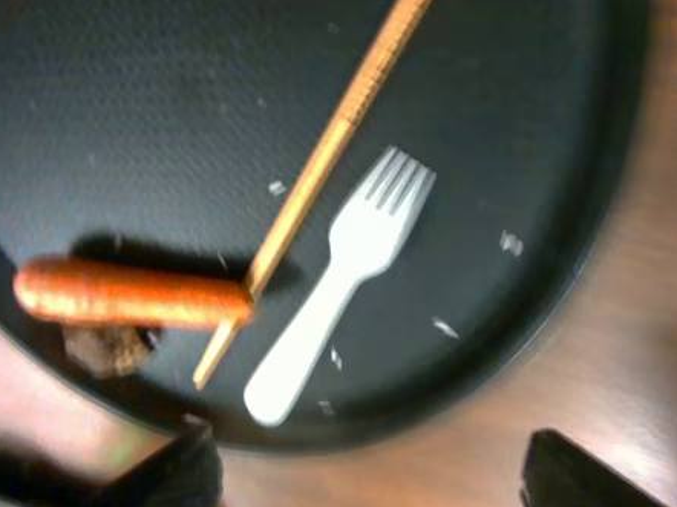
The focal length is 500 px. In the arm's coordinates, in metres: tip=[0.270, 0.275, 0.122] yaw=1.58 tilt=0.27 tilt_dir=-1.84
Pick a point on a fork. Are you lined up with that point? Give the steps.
Fork: at (385, 202)
Spot straight below the gripper: (452, 251)
Gap right in the picture ≈ -0.029 m
Gap up in the picture ≈ 0.020 m
Picture right, in the arm's axes = (cos(yaw), sin(yaw)) = (cos(1.58), sin(1.58)) = (-0.009, 1.000)
Picture up, in the arm's axes = (-sin(yaw), cos(yaw)) = (-1.000, -0.009)
Move = gap right * picture right + gap up * picture up = -0.029 * (-0.009, 1.000) + 0.020 * (-1.000, -0.009) = (-0.020, -0.029) m
Goal = tip + move = (0.270, 0.275) + (-0.020, -0.029) = (0.250, 0.246) m
Length of the move = sqrt((-0.020)^2 + (-0.029)^2) = 0.035 m
Lined up (within 0.02 m)? 0.035 >= 0.02, so no
